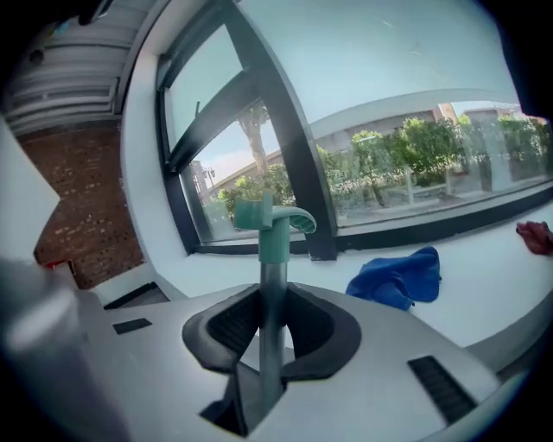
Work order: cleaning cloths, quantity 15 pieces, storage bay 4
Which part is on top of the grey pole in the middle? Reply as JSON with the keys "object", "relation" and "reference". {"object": "green curved handle", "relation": "on top of", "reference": "grey pole"}
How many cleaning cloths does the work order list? 15 pieces
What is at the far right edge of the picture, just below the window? It is a crumpled, dark red item that looks like cloth.
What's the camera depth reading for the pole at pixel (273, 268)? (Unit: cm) 9 centimeters from the camera.
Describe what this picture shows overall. A wide-angle view from a gripper shows its black fingers around a grey pole with a green top. Behind it is a white ledge with a blue cloth and a dark red item, below a dark-framed window. Green bushes can be seen outside, and there is a brick surface on the left.
